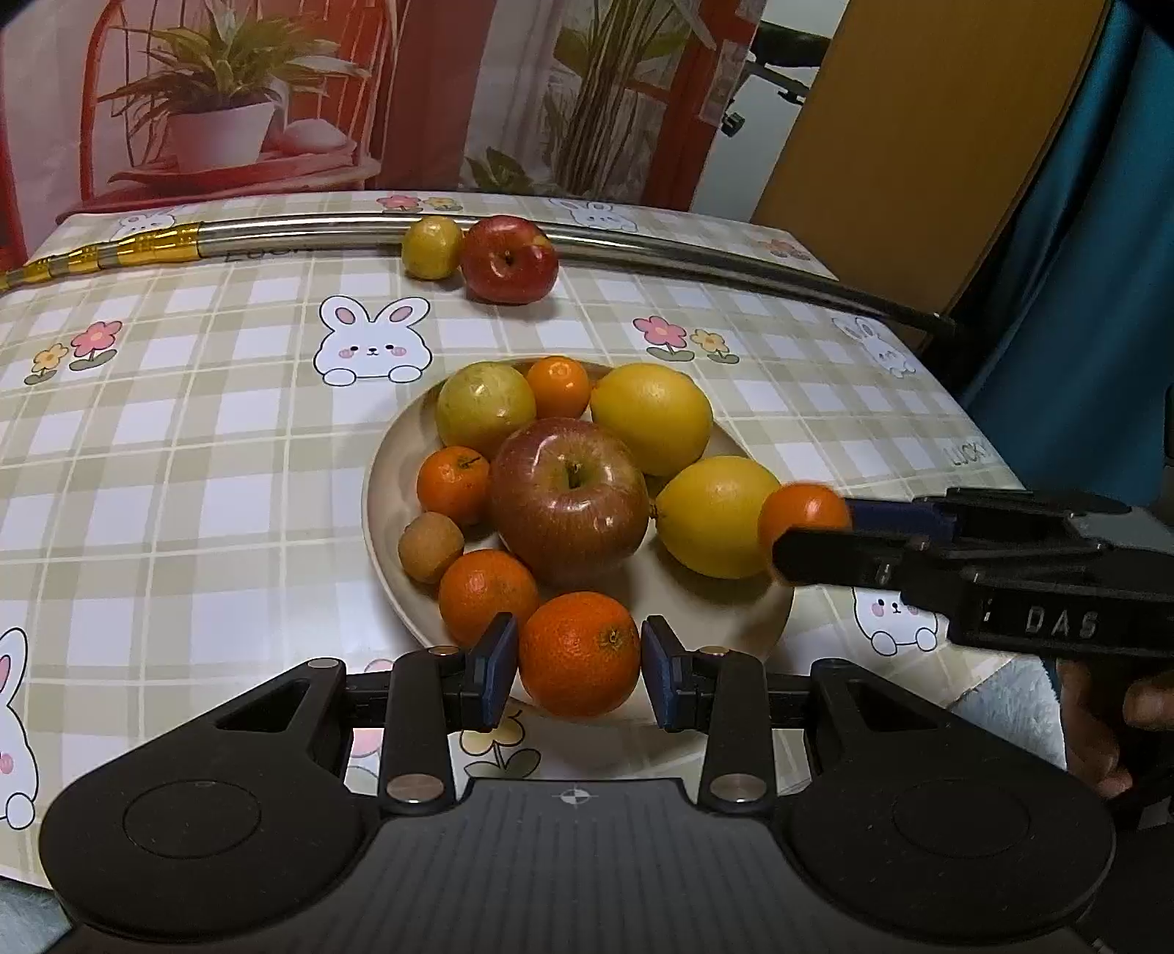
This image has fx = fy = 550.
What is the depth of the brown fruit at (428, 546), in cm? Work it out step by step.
Real span ≈ 2.6 cm
Endpoints: (406, 575), (450, 520)
Apparent span = √((450 − 406)² + (575 − 520)²) = 70 px
Depth = focal length × real span ÷ apparent span = 550 × 2.6 ÷ 70 = 20.4 cm
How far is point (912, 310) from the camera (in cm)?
56.1
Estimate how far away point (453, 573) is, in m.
0.173
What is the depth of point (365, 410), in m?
0.271
